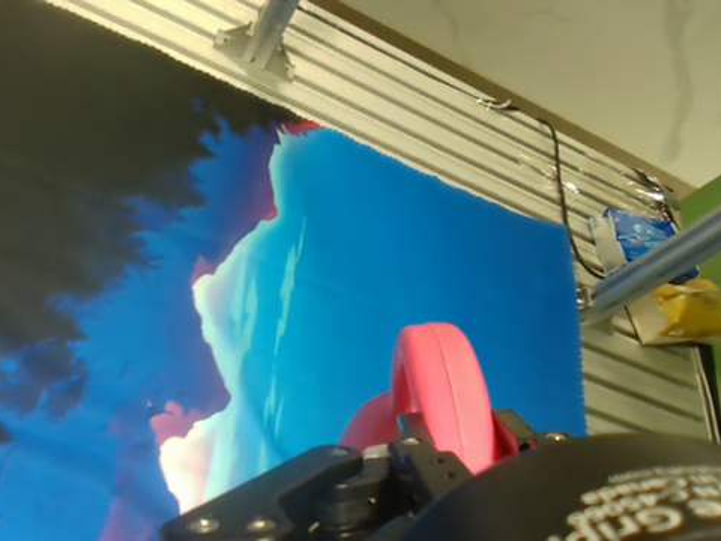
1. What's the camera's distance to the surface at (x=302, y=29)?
89.5 cm
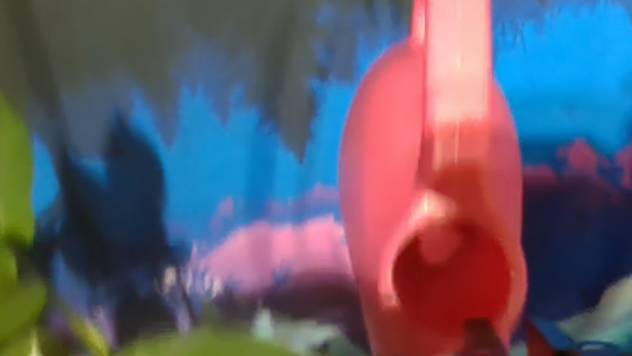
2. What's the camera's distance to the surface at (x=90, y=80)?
49.9 cm
